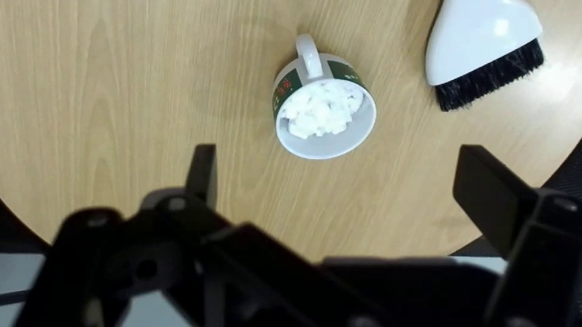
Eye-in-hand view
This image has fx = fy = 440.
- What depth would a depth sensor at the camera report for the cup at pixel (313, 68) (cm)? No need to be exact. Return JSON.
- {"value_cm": 49}
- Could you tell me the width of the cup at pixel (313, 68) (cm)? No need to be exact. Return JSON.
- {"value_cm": 14}
